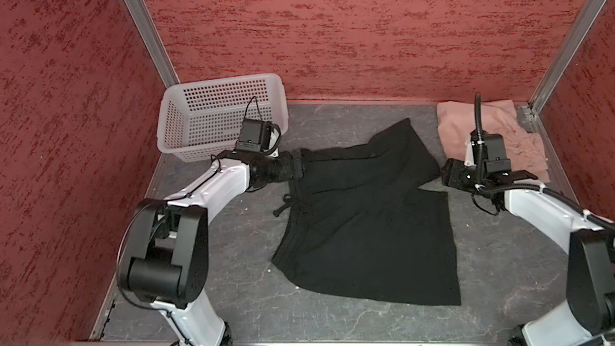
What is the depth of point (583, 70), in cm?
104.8
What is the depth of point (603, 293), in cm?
45.5
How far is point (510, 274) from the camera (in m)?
0.889
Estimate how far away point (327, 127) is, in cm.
117.9
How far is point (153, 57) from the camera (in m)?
1.093
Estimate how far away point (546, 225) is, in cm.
56.9
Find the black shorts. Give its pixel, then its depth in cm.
(366, 218), 94.5 cm
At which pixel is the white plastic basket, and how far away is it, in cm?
(199, 119), 118.4 cm
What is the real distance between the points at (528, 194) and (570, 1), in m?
0.664
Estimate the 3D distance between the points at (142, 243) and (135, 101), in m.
0.379
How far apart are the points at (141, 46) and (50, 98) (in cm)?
38.3
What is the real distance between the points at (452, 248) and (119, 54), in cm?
96.0
